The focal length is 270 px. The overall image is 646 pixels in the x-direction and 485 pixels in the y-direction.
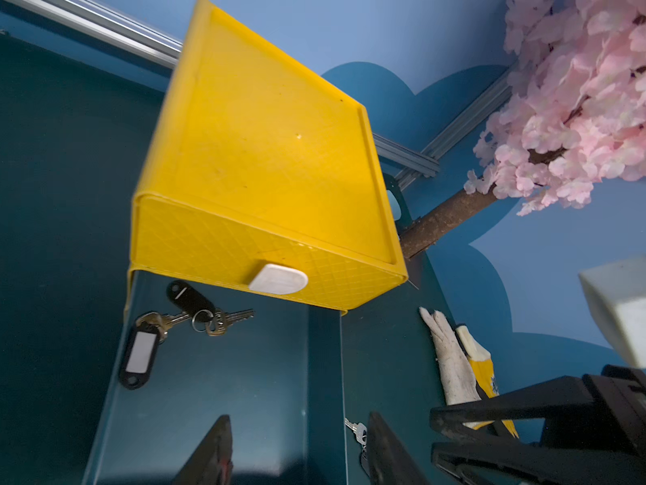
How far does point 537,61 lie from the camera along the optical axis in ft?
1.538

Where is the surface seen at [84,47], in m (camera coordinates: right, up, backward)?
(-0.342, 0.260, -0.373)

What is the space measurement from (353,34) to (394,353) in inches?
20.27

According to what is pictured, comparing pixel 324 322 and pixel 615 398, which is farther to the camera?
pixel 324 322

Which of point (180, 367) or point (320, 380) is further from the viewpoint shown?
point (320, 380)

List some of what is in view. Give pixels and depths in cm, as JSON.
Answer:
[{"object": "yellow cabinet", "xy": [265, 138], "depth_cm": 18.8}, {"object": "open drawer", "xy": [210, 385], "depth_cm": 22.4}]

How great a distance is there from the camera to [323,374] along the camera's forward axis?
0.865 ft

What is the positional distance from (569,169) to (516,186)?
59mm

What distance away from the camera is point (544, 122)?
39.2 centimetres

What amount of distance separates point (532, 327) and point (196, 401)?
0.664 meters

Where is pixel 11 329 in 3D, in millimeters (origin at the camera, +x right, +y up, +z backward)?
(-279, -72, -214)

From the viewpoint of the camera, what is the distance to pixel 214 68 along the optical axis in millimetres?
188

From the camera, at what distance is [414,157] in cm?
72.4

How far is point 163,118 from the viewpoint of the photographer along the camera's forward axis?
5.77 inches

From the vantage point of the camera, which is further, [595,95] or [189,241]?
[595,95]

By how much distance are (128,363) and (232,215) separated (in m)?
0.149

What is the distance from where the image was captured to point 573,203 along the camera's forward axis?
0.455 meters

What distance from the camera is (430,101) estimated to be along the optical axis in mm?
652
